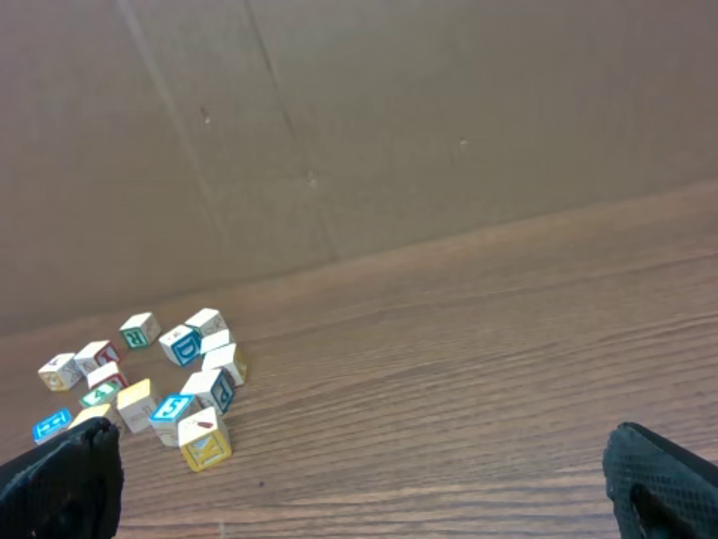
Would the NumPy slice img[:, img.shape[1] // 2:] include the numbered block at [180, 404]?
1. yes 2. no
2
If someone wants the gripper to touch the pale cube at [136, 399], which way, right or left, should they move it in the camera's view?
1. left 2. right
1
